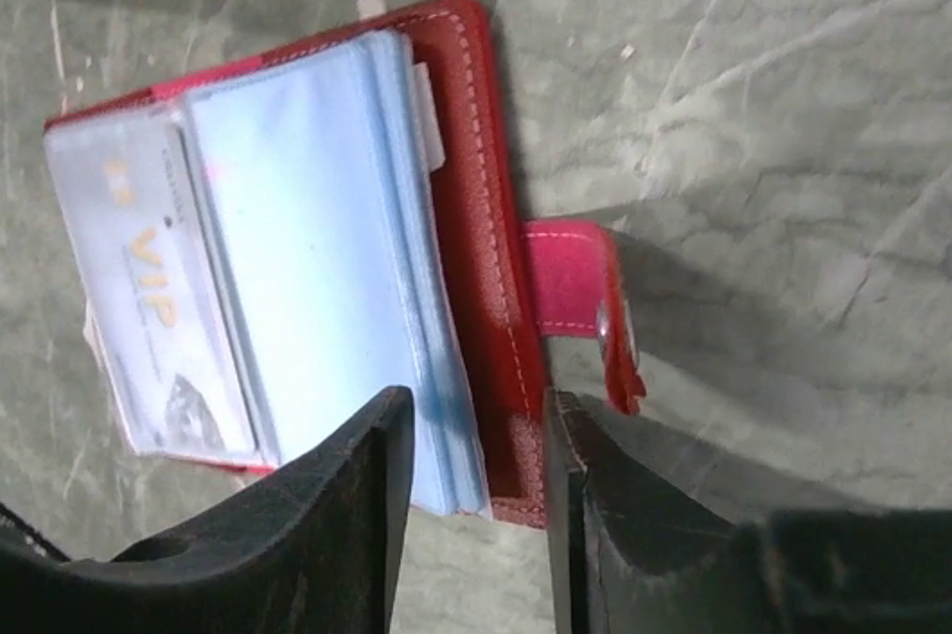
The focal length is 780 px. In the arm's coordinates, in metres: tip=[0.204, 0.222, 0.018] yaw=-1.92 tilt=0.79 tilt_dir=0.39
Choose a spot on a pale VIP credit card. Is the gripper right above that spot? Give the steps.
Pale VIP credit card: at (115, 153)
Spot straight below the gripper: (489, 401)
Gap right in the picture ≈ -0.105 m
Gap up in the picture ≈ 0.043 m
Picture right, in the arm's axes = (cos(yaw), sin(yaw)) = (cos(-1.92), sin(-1.92)) = (-0.342, -0.940)
Picture up, in the arm's axes = (-sin(yaw), cos(yaw)) = (0.940, -0.342)
Move = gap right × picture right + gap up × picture up = -0.105 × (-0.342, -0.940) + 0.043 × (0.940, -0.342) = (0.076, 0.084) m
New position = tip + move = (0.204, 0.222) + (0.076, 0.084) = (0.280, 0.306) m
Distance to move = √(0.076² + 0.084²) = 0.113 m
Lined up (within 0.02 m)? 0.113 ≥ 0.02, so no
